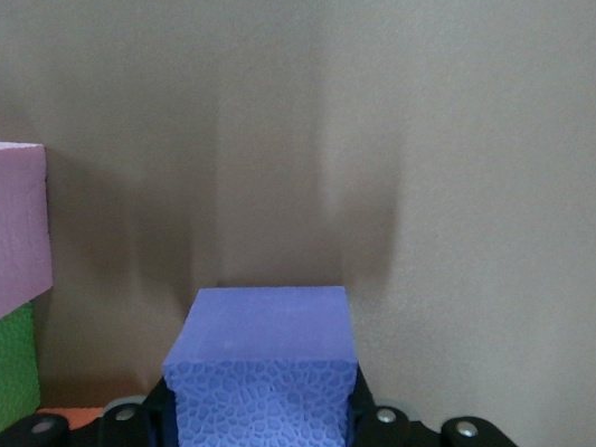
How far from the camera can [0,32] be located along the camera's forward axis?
6.51 inches

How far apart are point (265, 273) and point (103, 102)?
0.309 ft

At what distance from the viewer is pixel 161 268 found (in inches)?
7.21

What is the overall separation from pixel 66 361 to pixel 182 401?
0.10 metres

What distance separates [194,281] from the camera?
184mm

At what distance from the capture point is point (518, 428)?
0.19 metres

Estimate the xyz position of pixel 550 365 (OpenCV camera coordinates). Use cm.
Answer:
(11.0, 6.2, 18.8)

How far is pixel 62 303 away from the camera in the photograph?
188 mm

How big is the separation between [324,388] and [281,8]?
0.440ft

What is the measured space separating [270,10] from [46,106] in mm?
96

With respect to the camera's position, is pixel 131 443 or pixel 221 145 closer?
pixel 131 443

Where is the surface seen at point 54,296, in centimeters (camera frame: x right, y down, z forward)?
(-10.7, 3.2, 18.8)

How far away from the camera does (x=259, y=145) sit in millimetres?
171

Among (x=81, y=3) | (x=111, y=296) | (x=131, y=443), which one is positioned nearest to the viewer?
(x=131, y=443)

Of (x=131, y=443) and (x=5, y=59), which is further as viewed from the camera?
(x=5, y=59)

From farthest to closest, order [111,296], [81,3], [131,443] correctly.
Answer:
1. [111,296]
2. [81,3]
3. [131,443]

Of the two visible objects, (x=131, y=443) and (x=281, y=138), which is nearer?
(x=131, y=443)

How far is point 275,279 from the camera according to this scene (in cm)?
18.3

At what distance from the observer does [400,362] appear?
189 millimetres

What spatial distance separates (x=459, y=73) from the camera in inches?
6.46

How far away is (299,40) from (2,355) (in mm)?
171

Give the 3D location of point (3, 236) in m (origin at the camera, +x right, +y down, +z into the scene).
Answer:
(-0.105, 0.005, 0.153)

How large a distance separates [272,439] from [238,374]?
0.93 inches
